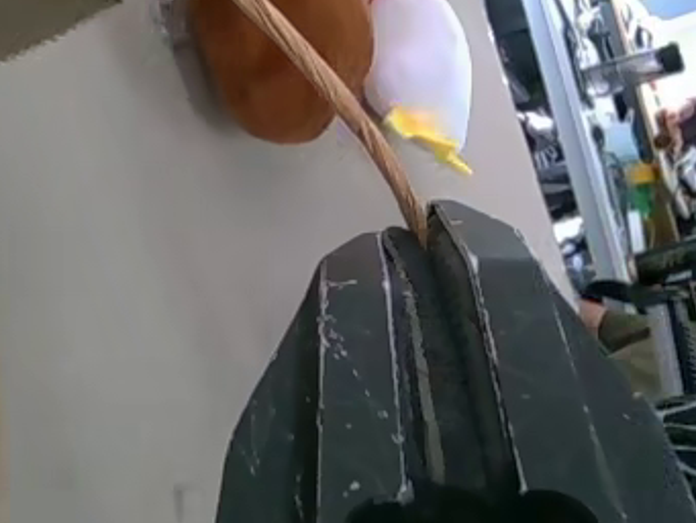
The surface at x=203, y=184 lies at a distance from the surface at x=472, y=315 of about 20.1 cm.
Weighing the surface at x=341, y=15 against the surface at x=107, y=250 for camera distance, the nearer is the surface at x=107, y=250.
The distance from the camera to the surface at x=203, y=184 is 26.0 cm.
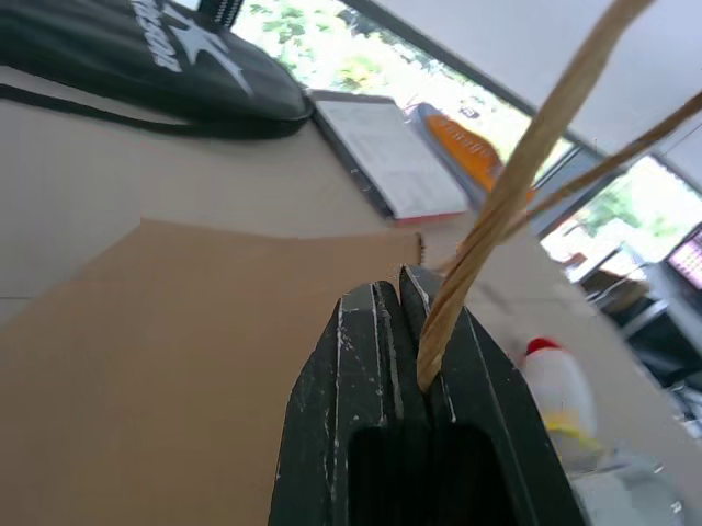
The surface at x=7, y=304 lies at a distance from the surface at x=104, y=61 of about 23.5 cm.
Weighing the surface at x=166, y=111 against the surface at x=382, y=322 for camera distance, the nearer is the surface at x=382, y=322.
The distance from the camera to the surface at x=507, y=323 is 49.7 cm.
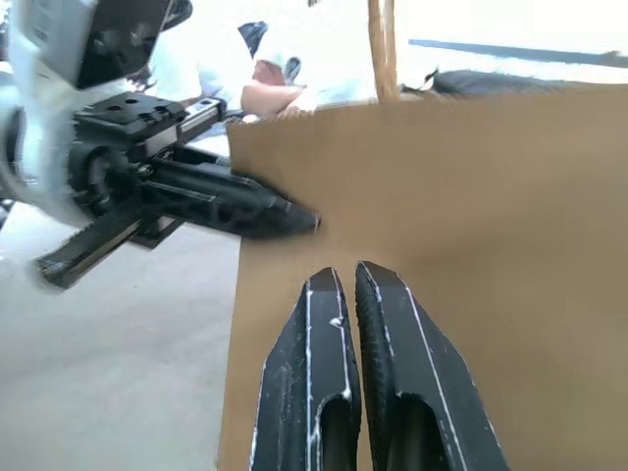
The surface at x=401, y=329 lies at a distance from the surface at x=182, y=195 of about 10.8 cm.
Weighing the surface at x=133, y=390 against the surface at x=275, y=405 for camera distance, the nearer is the surface at x=275, y=405.
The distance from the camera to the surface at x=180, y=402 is 20.9 cm.
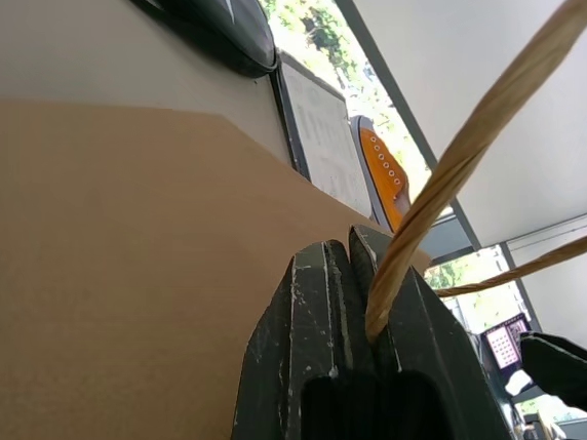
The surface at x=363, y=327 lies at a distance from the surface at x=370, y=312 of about 0.4 cm.
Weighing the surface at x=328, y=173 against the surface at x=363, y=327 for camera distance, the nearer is the surface at x=363, y=327.
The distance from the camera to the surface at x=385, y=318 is 6.1 cm.
